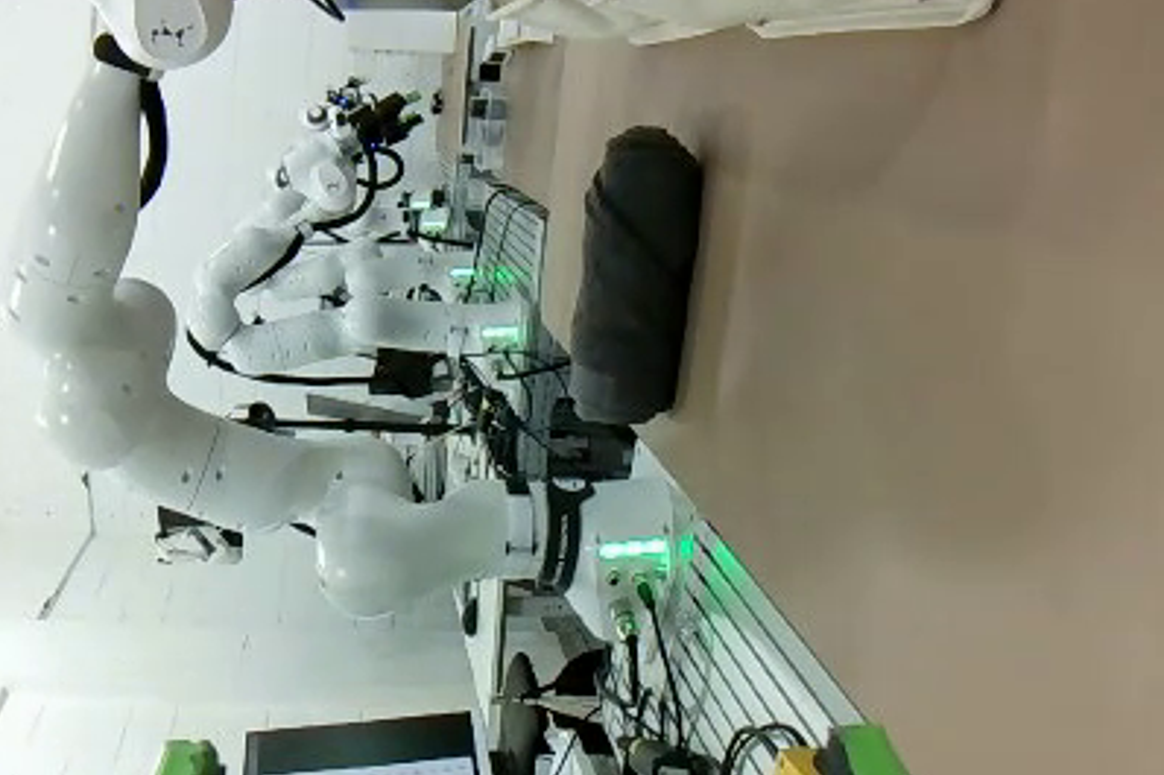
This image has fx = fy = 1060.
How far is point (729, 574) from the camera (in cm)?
102.1
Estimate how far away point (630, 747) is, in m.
1.237
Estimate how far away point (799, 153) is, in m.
0.570
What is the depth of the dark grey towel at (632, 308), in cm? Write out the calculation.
Actual span ≈ 21.6 cm
Opposite edges: (620, 425), (653, 126)
Span in the image = √((653 − 620)² + (425 − 126)²) = 301 px
Depth = focal length × actual span ÷ span in the image = 1060 × 21.6 ÷ 301 = 76.1 cm
